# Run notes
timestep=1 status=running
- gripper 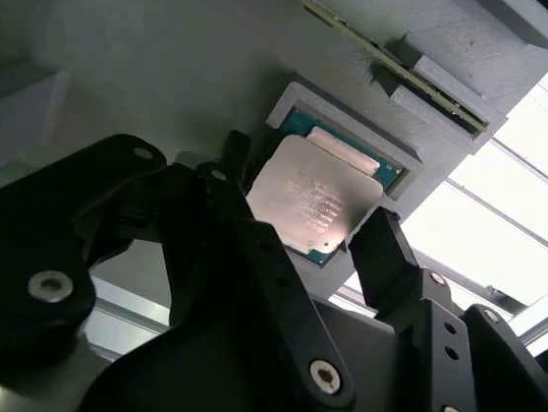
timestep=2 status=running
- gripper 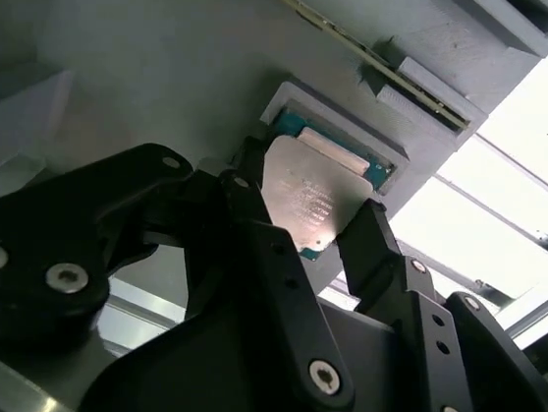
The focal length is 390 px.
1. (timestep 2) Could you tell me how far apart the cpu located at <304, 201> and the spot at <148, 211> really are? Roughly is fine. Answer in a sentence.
Taking depth into account, the cpu located at <304, 201> and the spot at <148, 211> are 6 centimeters apart.
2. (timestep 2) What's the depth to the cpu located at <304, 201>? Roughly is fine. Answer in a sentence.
Looking through the camera, the cpu located at <304, 201> is about 15 centimeters away.
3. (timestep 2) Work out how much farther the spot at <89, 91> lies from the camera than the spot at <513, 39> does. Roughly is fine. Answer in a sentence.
Along the depth axis, the spot at <89, 91> lies beyond the spot at <513, 39> by 3 centimeters.
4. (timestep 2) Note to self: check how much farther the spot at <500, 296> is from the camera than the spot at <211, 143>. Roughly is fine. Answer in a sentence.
Compared with the spot at <211, 143>, the spot at <500, 296> is farther from the lens by 5 centimeters.
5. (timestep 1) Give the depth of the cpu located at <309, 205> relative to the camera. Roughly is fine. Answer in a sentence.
Looking through the camera, the cpu located at <309, 205> is about 15 centimeters away.
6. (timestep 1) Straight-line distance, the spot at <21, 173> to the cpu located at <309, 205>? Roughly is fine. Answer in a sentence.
As the crow flies, the spot at <21, 173> to the cpu located at <309, 205> is 12 centimeters.
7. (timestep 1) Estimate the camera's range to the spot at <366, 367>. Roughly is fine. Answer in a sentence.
From where the picture was taken, the spot at <366, 367> is about 8 centimeters away.
